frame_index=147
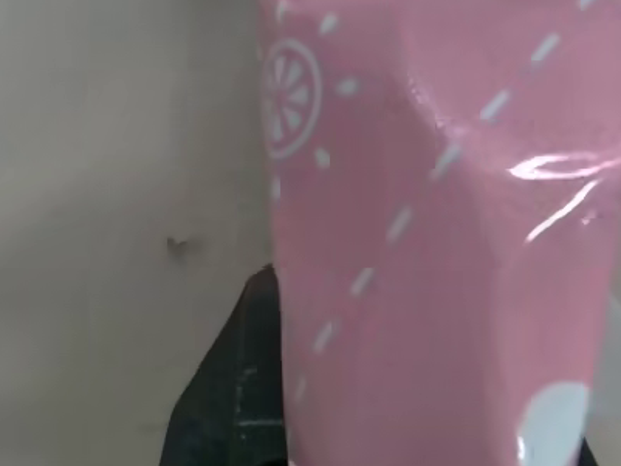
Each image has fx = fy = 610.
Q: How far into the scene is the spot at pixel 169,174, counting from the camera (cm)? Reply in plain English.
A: The spot at pixel 169,174 has a depth from the camera of 10.3 centimetres.
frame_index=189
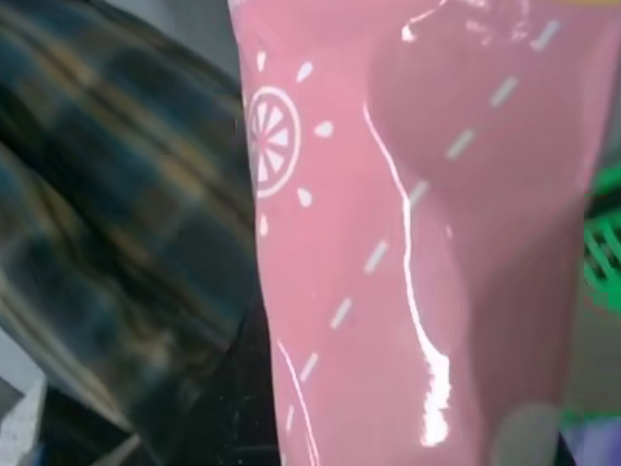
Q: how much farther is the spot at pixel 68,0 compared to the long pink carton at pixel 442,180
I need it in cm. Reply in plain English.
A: The camera's distance to the spot at pixel 68,0 is greater than its distance to the long pink carton at pixel 442,180 by 56.5 centimetres.
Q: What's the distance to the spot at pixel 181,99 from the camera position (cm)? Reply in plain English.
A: The camera sees the spot at pixel 181,99 at a depth of 58.8 centimetres.
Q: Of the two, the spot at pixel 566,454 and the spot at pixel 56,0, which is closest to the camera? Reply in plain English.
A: In the comparison between the spot at pixel 566,454 and the spot at pixel 56,0, the closer to the camera is the spot at pixel 566,454.
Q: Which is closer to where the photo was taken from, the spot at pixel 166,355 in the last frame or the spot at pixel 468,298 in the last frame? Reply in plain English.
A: Measured from the camera, the closer of the spot at pixel 166,355 in the last frame and the spot at pixel 468,298 in the last frame is the spot at pixel 468,298 in the last frame.
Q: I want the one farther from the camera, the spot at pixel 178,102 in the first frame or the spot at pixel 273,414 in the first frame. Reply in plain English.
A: Checking the spot at pixel 178,102 in the first frame against the spot at pixel 273,414 in the first frame, the farther from the camera turns out to be the spot at pixel 178,102 in the first frame.
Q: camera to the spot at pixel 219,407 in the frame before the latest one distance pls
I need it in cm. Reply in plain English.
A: The spot at pixel 219,407 in the frame before the latest one lies at roughly 6.3 centimetres from the camera.
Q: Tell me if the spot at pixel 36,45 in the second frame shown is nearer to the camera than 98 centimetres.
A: yes
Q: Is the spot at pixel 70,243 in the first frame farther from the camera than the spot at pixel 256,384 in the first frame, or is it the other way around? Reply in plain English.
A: Of the spot at pixel 70,243 in the first frame and the spot at pixel 256,384 in the first frame, the one with the larger depth is the spot at pixel 70,243 in the first frame.
